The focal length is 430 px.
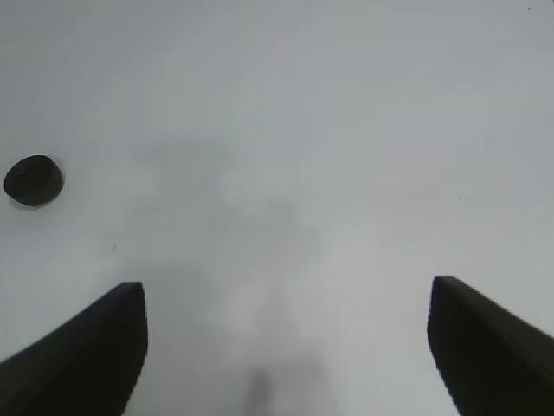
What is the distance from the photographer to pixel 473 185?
1.271ft

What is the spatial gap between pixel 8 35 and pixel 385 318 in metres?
0.525

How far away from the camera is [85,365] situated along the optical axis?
0.087 metres

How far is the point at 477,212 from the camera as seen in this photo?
0.374 m

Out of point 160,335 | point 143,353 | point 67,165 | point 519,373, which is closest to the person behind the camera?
point 519,373

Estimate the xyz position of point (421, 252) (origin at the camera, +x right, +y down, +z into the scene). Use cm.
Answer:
(11.8, 4.9, 35.8)

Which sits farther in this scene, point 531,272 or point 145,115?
point 145,115

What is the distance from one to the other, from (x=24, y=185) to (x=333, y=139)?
0.283m

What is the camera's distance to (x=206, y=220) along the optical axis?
0.382 m

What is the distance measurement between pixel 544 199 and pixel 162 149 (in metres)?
0.349

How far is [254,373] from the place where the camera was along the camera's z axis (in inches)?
12.50

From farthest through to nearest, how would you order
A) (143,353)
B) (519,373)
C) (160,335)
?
(160,335) → (143,353) → (519,373)

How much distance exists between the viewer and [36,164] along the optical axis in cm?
39.7

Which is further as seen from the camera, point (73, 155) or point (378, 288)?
point (73, 155)

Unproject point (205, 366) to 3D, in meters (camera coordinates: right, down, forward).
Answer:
(-0.053, 0.128, 0.322)

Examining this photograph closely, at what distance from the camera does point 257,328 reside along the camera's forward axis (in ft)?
1.095

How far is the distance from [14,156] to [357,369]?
37.3cm

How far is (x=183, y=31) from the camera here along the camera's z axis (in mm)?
507

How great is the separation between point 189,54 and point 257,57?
0.077 metres

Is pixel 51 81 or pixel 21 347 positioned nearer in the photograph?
pixel 21 347

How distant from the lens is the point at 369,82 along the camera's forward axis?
1.491 ft

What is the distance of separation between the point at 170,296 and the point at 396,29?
0.375 m

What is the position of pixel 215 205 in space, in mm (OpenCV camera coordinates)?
(-56, 11, 389)
